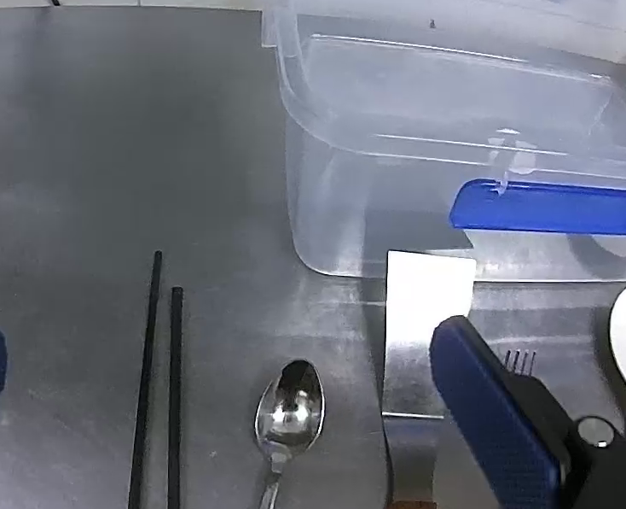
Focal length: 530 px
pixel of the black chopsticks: (x=175, y=468)
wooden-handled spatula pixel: (x=415, y=400)
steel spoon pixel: (x=287, y=418)
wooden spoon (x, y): wooden spoon not visible
